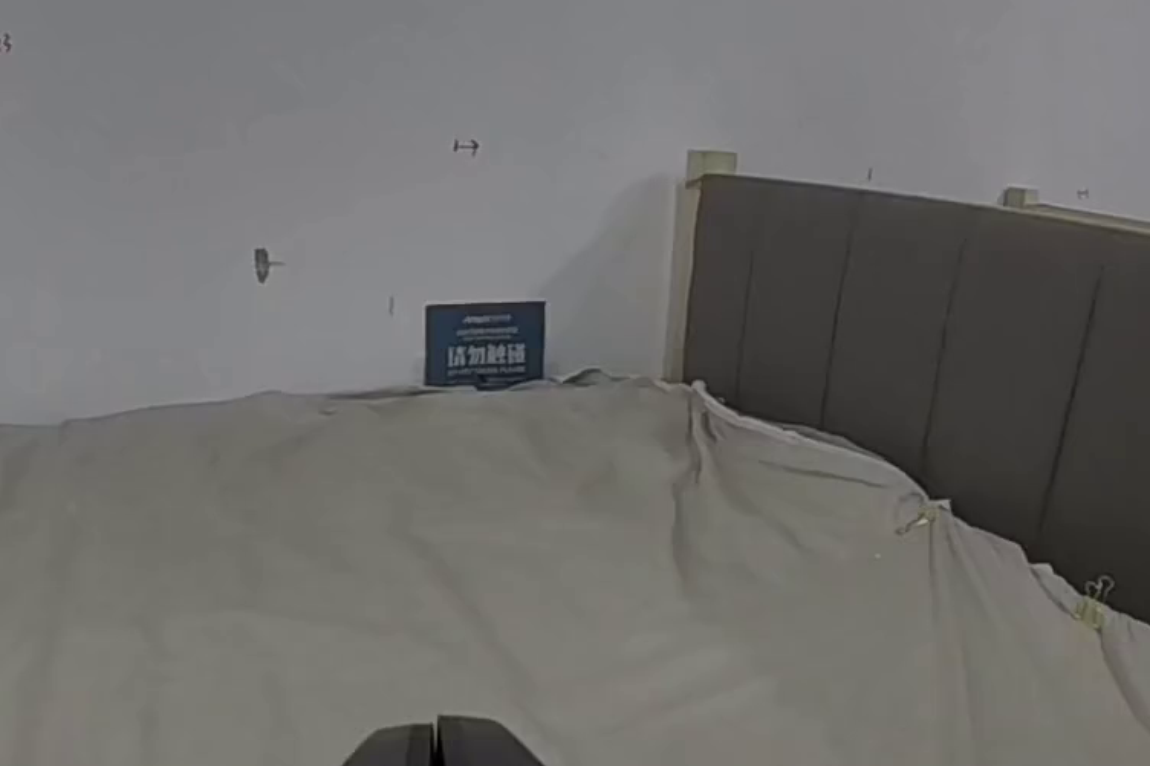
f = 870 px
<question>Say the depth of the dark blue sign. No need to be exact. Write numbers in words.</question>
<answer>one hundred twenty-three centimetres</answer>
